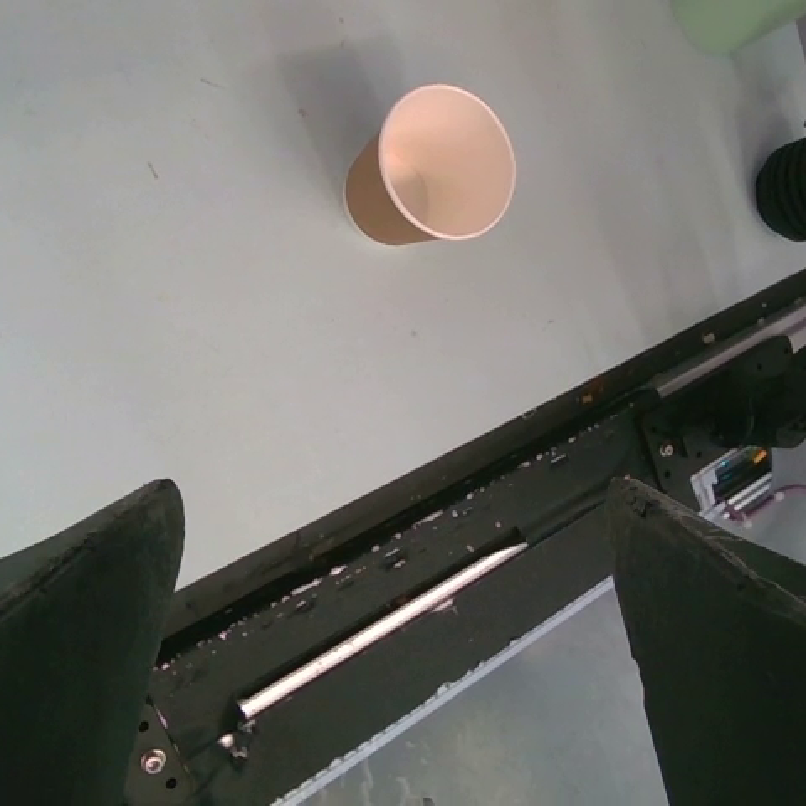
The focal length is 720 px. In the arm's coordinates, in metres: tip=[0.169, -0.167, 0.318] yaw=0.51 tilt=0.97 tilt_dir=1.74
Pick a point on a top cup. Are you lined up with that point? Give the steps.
Top cup: pixel (434, 168)
Spot straight below the gripper: (164, 442)
Error right in the image ≈ 0.169 m
Error up in the image ≈ 0.182 m
Image right, in the arm's axes = (cos(yaw), sin(yaw)) = (cos(0.51), sin(0.51)) = (0.873, 0.488)
Image up, in the arm's axes = (-sin(yaw), cos(yaw)) = (-0.488, 0.873)
Move = error right * image right + error up * image up = 0.169 * (0.873, 0.488) + 0.182 * (-0.488, 0.873) = (0.059, 0.241) m
Goal = tip + move = (0.169, -0.167) + (0.059, 0.241) = (0.228, 0.074) m
Length of the move = sqrt(0.059^2 + 0.241^2) = 0.248 m
Lined up (within 0.02 m)? 0.248 >= 0.02, so no
